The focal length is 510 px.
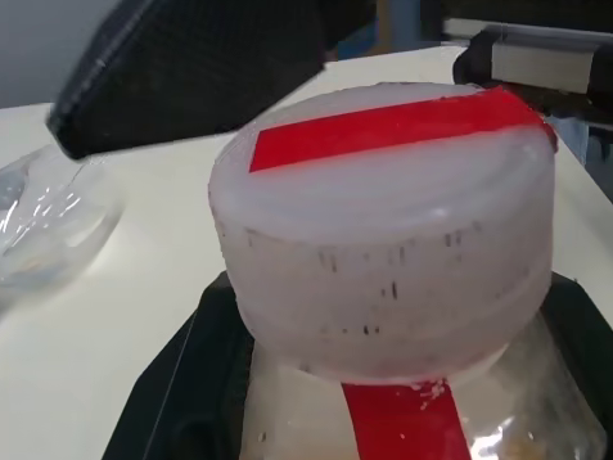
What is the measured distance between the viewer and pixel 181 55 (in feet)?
0.229

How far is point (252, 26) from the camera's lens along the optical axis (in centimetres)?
7.5

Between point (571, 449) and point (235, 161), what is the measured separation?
0.182 feet

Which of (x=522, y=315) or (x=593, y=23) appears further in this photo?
(x=593, y=23)

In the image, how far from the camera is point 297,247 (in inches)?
2.13

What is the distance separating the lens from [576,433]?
0.060 metres

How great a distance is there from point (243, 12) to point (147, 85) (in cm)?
1.8

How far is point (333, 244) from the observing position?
53mm

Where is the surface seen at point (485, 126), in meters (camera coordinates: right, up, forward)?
(0.022, 0.013, 0.061)

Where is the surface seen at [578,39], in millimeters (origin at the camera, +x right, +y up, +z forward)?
(59, 41, 105)

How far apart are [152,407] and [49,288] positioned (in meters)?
0.277

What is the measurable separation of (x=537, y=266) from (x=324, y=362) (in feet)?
0.094

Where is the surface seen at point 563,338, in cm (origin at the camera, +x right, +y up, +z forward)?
(3.4, -1.4, 6.4)

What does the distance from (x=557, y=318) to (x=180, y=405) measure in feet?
0.166

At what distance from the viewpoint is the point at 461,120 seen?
0.062 metres

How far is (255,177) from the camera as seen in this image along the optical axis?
0.061 meters

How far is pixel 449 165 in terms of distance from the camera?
0.056 m

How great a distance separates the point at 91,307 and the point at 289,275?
263 mm

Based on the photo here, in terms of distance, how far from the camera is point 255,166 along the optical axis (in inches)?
2.49

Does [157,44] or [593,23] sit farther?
[593,23]
